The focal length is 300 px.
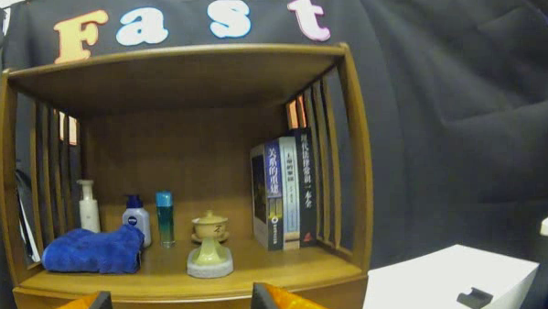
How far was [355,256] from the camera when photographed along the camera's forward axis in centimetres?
46.1

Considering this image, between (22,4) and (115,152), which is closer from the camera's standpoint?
(115,152)

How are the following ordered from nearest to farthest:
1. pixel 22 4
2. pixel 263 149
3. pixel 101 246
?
1. pixel 101 246
2. pixel 263 149
3. pixel 22 4

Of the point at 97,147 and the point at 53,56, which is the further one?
the point at 53,56

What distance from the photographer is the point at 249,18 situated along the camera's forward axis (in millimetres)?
1394

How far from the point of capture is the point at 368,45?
1.48 meters

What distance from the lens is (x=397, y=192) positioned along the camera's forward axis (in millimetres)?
1338

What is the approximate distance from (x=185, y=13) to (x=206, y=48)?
1153mm

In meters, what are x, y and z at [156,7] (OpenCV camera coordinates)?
(-0.544, -0.905, 1.309)

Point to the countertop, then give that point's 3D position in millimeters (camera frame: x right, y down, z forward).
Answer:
(170, 278), at (-156, 234, 426)

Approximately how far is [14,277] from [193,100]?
1.870 feet

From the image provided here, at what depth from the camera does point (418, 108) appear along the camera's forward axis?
136.2 centimetres

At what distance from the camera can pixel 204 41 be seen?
1313 mm

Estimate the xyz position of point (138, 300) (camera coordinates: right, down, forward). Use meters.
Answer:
(-0.178, 0.240, 0.347)

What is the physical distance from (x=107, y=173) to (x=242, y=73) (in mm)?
467

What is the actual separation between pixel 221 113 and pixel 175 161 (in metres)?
0.19

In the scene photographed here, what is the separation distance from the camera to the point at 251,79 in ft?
1.89

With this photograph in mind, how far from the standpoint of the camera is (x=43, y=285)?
325mm
